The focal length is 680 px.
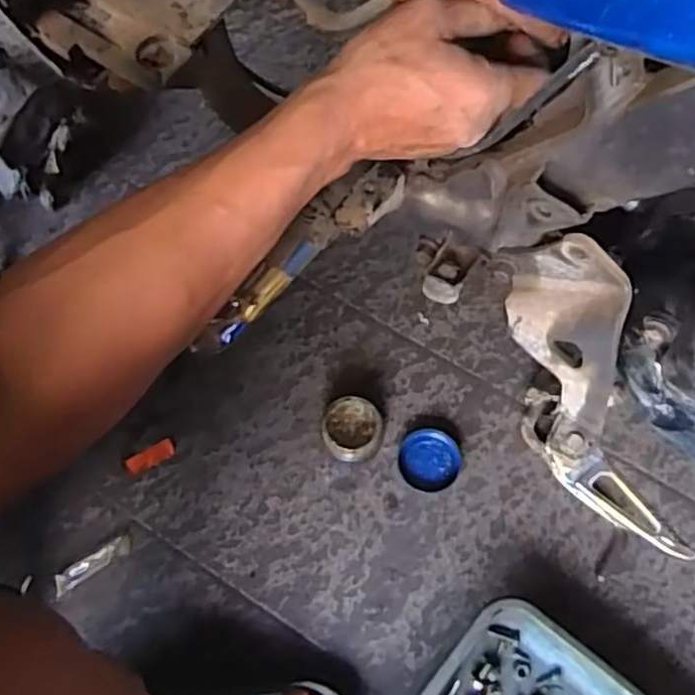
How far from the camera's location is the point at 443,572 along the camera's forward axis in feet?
2.039

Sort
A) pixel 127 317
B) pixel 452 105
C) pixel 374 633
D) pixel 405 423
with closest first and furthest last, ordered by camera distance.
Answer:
pixel 127 317, pixel 452 105, pixel 374 633, pixel 405 423

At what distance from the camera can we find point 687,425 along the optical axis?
38.8cm

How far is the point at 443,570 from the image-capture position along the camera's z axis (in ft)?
2.042

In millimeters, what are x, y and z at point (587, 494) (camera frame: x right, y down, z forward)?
(148, 91, 419)

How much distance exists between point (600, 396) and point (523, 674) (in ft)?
0.957

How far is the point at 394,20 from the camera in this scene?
1.175ft

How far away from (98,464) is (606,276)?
0.508m

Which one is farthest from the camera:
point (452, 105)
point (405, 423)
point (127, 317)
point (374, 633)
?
point (405, 423)

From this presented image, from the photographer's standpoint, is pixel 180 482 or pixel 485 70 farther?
pixel 180 482

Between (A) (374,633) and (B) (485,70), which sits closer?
(B) (485,70)

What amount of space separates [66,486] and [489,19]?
55.4 cm

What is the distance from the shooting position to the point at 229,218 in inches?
13.65

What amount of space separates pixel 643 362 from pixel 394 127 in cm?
19.3

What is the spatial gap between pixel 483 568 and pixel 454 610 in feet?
0.149

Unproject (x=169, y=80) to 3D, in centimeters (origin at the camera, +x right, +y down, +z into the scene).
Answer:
(-14.8, -22.1, 56.9)

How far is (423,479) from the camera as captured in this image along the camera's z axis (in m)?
0.647

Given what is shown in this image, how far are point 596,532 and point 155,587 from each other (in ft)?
1.332

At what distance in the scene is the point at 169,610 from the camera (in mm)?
615

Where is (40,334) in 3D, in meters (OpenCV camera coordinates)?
(-0.143, -0.006, 0.322)

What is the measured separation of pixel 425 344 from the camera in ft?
2.317

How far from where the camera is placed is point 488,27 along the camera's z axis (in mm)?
375

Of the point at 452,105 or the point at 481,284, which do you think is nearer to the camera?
the point at 452,105
